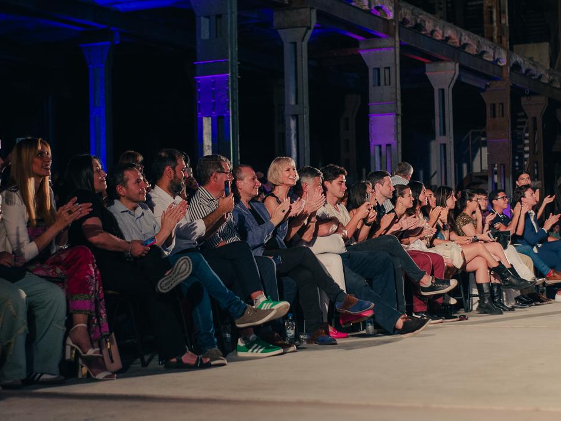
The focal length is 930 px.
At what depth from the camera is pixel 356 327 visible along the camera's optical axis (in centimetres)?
814

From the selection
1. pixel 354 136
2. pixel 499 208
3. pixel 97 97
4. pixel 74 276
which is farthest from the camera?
pixel 354 136

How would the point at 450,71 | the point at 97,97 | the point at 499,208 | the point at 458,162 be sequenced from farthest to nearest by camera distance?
1. the point at 458,162
2. the point at 450,71
3. the point at 97,97
4. the point at 499,208

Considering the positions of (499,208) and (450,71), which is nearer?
(499,208)

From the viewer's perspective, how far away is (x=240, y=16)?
16.6 m

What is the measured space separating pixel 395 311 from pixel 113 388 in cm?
295

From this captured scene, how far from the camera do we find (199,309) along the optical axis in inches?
240

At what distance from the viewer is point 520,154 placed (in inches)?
1201

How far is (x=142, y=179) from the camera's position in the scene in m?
6.28

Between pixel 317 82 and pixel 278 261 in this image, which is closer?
pixel 278 261

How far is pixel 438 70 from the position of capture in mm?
20059

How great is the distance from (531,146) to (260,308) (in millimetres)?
20914

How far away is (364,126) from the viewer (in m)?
31.1

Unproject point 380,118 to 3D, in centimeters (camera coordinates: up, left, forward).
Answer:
(163, -176, 1642)

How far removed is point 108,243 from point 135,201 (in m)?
0.55

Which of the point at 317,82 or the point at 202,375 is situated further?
the point at 317,82

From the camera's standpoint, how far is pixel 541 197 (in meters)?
25.5

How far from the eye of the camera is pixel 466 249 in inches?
376

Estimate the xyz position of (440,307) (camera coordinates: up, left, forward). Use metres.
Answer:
(-0.94, -1.56, 9.11)

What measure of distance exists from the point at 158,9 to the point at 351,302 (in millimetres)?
10781

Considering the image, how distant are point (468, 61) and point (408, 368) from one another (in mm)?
15689

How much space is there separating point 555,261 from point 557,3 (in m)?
18.1

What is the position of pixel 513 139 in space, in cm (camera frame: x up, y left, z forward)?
(229, -746, 2997)
